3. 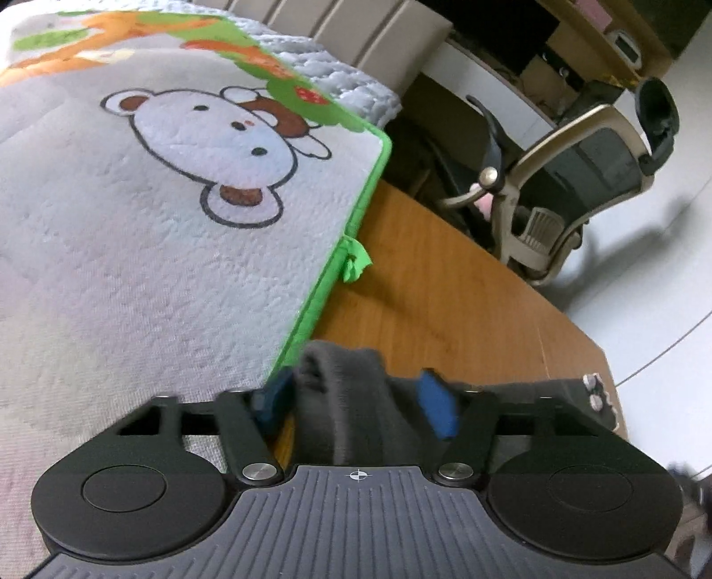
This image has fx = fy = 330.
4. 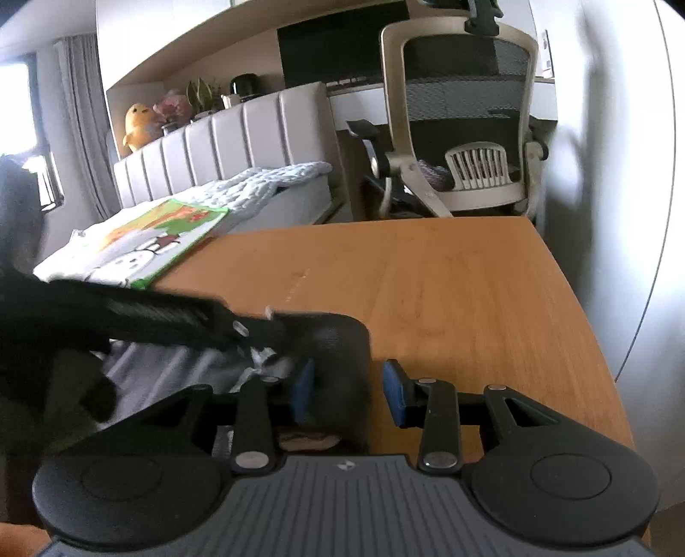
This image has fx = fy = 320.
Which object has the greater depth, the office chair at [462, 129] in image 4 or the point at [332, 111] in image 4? The point at [332, 111] in image 4.
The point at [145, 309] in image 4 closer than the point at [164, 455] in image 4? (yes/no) No.
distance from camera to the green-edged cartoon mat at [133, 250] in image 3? Around 15.5cm.
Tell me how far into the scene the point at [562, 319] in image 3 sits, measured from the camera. Around 45.7cm.
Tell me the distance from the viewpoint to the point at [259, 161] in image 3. Around 27.2cm.
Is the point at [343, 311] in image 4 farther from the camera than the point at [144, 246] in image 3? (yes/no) Yes.
